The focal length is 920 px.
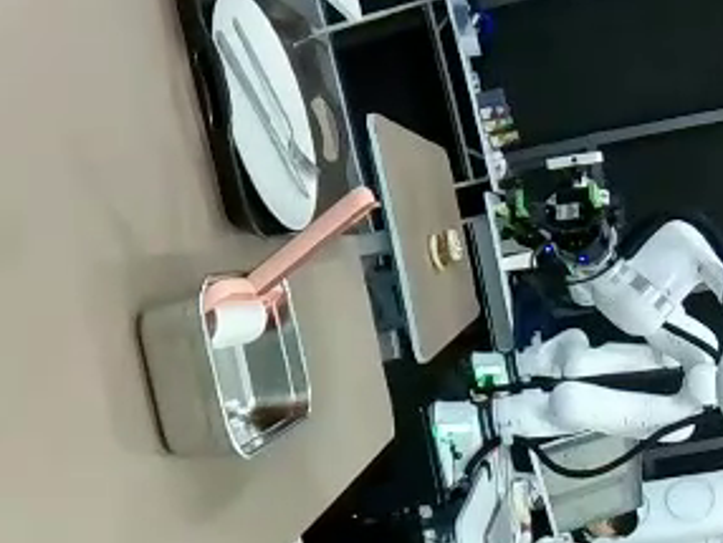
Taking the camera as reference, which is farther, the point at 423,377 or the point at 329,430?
the point at 423,377

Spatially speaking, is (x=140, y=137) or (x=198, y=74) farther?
(x=198, y=74)

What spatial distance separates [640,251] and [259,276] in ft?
2.576

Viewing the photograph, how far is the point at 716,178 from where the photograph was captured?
182.39 inches

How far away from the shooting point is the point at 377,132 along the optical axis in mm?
2132

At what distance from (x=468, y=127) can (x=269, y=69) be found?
3586mm

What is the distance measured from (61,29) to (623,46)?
14.576 ft

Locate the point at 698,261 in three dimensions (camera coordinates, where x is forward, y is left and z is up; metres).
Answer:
(1.256, -0.482, 0.022)

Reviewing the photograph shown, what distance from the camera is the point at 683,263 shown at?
1260 millimetres

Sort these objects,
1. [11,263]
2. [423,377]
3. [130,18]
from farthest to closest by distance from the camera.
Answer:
[423,377] > [130,18] > [11,263]

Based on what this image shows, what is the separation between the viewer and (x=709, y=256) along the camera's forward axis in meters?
1.243

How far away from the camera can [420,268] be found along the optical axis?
227.0 cm

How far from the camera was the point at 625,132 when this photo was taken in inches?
183.79

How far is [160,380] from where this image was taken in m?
0.597

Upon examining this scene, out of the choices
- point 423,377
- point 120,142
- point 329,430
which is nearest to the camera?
point 120,142

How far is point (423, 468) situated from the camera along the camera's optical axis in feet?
6.904

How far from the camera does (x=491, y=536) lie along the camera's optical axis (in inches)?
96.62

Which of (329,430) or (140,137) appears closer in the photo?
(140,137)

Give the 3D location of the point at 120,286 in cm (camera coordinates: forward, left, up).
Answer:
(59.6, 16.0, -0.9)

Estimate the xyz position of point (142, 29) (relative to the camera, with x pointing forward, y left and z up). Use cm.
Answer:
(72.6, 17.5, 20.3)

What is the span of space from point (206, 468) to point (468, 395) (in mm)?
1855

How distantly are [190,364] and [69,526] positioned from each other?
145 millimetres

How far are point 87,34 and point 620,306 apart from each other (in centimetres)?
90.1
